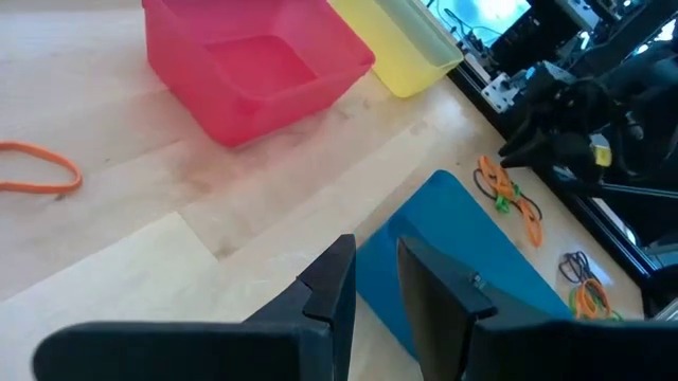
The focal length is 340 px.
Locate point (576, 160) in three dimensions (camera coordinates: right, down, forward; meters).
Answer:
(0.263, -0.038, 0.380)

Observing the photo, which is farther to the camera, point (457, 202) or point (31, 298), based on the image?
point (457, 202)

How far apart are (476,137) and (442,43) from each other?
0.503ft

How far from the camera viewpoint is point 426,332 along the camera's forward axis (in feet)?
0.254

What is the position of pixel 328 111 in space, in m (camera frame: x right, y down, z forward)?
(-0.014, -0.090, 0.376)

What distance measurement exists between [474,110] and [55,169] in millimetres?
575

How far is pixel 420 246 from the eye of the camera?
0.094m

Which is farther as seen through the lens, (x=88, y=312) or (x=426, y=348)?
(x=88, y=312)

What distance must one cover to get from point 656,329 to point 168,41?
0.293 m

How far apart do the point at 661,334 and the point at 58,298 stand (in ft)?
0.763

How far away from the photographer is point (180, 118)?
271 mm

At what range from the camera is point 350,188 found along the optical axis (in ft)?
1.094

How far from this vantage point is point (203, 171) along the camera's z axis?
0.847 feet

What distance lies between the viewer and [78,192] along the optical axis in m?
0.207

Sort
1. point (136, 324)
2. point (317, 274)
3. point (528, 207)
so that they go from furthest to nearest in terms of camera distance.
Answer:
1. point (528, 207)
2. point (317, 274)
3. point (136, 324)

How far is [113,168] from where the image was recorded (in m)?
0.224

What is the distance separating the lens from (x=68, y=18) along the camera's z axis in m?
0.262
